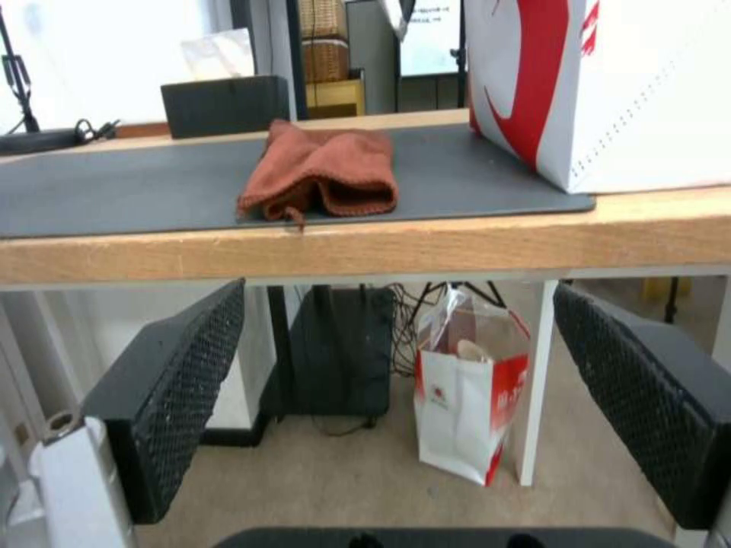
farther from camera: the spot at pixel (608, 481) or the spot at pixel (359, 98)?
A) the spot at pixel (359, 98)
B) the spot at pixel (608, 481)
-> A
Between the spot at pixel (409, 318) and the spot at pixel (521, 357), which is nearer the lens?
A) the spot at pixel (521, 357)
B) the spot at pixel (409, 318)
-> A
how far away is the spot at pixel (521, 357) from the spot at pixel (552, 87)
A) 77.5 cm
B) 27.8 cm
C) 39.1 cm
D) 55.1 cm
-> A
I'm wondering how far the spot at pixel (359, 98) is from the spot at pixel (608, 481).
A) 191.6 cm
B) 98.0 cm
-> A
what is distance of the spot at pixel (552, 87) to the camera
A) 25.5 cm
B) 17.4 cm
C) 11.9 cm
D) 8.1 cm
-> A
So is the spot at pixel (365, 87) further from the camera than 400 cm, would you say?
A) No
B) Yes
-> A
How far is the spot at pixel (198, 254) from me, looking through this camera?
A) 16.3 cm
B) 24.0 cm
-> B
